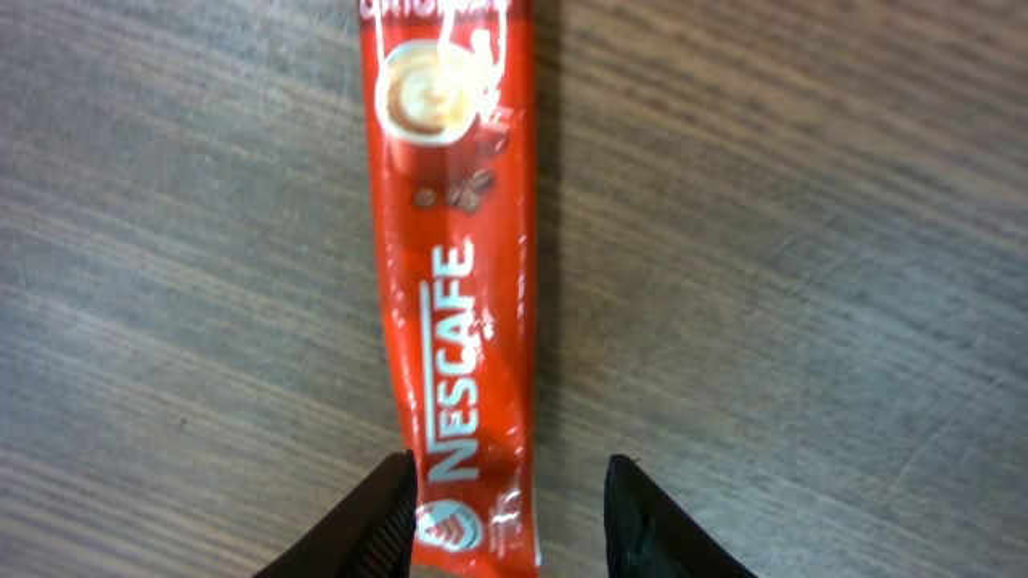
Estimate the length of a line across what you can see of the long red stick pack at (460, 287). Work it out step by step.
Real span ≈ 2.7 cm
Opposite edges: (380, 290), (533, 285)
Span in pixels = √((533 − 380)² + (290 − 285)²) = 153 px
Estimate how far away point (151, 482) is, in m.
0.129
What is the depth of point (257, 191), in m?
0.105
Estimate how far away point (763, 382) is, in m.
0.106
